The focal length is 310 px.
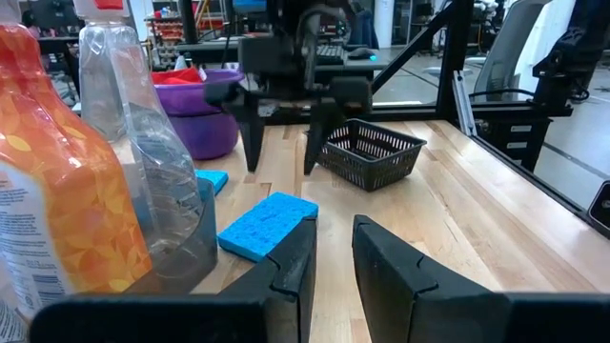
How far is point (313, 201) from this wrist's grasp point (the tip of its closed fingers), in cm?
29.4

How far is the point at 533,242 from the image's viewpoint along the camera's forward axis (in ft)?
1.023

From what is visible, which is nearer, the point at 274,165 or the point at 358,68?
the point at 274,165

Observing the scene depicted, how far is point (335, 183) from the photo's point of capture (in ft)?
1.470

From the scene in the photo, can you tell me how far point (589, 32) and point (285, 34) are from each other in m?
0.705

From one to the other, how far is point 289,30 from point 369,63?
0.915 metres

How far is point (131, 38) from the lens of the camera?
0.231 m

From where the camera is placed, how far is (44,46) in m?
3.302

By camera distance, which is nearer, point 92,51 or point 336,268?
point 92,51

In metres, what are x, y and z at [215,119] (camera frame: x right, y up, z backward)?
(-0.151, 0.091, -0.508)

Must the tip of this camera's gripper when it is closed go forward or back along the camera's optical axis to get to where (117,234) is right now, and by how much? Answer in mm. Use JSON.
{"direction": "forward", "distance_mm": 102}

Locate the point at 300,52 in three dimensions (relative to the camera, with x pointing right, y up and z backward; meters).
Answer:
(-0.007, 0.118, -0.299)

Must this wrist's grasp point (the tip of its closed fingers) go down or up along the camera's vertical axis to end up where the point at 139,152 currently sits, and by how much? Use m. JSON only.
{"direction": "up", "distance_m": 0.035}

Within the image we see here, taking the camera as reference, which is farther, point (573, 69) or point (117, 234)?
point (573, 69)

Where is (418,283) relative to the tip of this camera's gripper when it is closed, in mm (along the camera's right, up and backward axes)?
(12, -3, 48)

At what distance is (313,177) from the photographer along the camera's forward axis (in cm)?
46.7

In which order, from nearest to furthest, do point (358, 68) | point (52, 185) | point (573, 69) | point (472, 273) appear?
point (52, 185) → point (472, 273) → point (573, 69) → point (358, 68)

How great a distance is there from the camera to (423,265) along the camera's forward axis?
6.9 centimetres

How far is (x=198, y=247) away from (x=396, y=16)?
4914 millimetres

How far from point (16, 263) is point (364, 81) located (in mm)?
306

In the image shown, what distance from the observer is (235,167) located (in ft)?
1.669

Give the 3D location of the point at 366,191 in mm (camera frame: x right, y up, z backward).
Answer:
(80, -22, -420)

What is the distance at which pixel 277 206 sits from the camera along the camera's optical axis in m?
0.361

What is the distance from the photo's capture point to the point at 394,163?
16.50 inches

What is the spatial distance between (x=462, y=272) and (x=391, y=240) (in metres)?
0.237

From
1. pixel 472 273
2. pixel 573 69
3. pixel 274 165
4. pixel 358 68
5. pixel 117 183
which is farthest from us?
pixel 358 68

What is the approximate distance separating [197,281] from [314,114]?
0.194 meters
